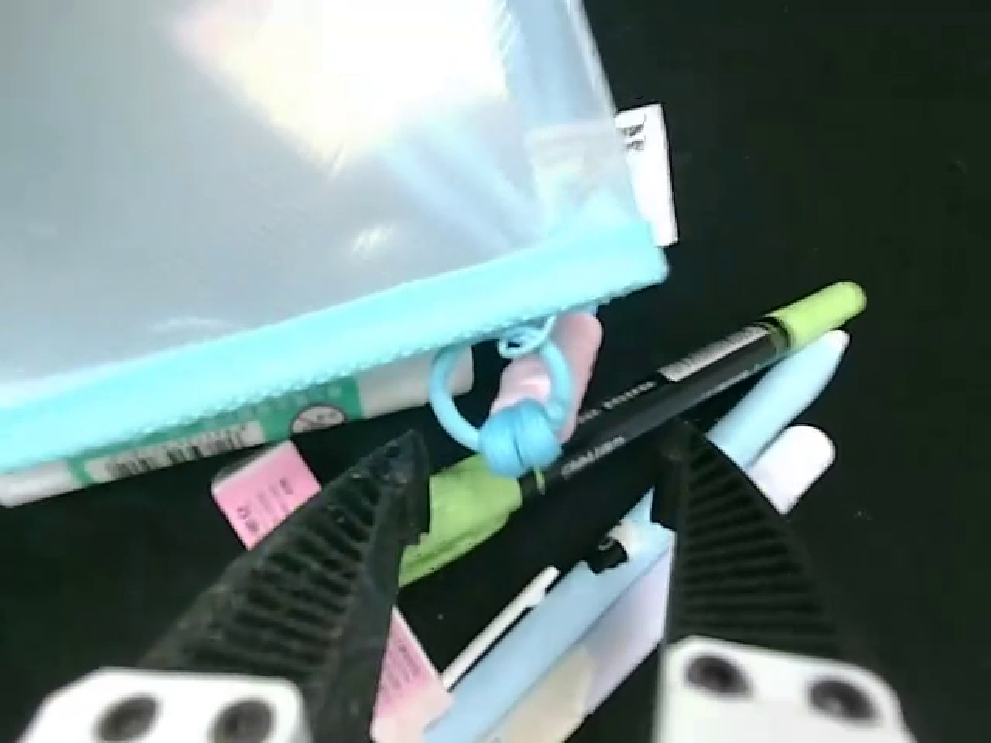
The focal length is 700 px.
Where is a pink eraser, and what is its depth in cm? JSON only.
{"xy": [265, 496], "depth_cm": 12.3}
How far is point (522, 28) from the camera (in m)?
0.15
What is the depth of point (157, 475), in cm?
13.4
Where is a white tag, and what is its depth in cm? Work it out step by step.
Pixel: (646, 152)
Endpoints: (637, 107), (672, 243)
Apparent size = √((672 − 637)² + (243 − 107)²) = 140 px
Physical size ≈ 3.2 cm
Distance = focal length × physical size / apparent size = 700 × 3.2 / 140 = 16.0 cm
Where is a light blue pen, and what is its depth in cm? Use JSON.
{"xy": [744, 426], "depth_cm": 16.2}
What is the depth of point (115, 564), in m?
0.13
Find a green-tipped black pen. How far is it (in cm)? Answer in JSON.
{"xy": [682, 376], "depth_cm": 15.2}
